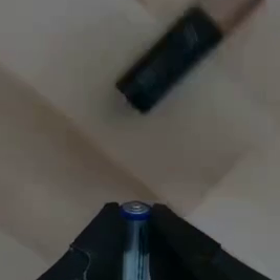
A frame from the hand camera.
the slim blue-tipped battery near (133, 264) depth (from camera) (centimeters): 9.8
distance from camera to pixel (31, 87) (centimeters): 10.9
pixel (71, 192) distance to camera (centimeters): 11.9
